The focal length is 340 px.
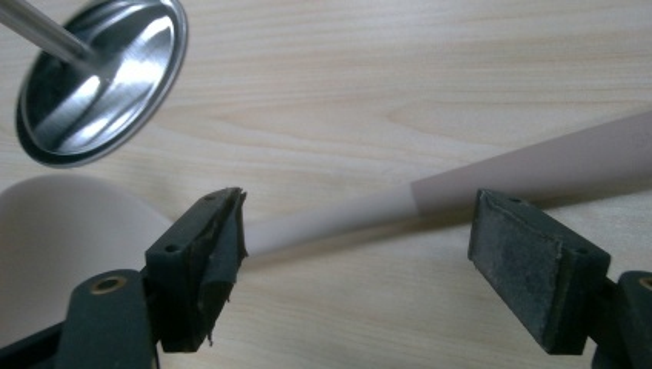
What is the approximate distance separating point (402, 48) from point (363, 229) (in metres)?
0.095

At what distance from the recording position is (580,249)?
0.063m

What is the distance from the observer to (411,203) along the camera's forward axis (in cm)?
13.5

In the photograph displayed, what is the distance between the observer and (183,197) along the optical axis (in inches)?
7.21

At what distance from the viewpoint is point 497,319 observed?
12.8 centimetres

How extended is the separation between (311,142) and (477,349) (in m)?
0.115

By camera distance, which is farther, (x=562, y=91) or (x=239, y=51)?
(x=239, y=51)

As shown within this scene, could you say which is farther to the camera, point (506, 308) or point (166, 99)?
point (166, 99)

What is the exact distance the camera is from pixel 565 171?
0.395ft

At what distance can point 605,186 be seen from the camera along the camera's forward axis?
0.128 meters

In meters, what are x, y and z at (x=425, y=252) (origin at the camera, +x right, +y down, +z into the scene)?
(0.042, 0.029, 0.141)

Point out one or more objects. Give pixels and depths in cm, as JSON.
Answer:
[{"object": "pale grey-and-white plastic ladle", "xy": [429, 197], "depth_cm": 13.3}]

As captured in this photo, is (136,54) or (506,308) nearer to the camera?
(506,308)

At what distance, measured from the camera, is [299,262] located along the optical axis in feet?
0.511

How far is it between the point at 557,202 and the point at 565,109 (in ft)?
0.142

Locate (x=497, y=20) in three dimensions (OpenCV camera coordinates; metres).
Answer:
(0.083, -0.078, 0.159)

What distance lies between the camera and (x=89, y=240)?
181mm

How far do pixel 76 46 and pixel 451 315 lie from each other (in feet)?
0.925
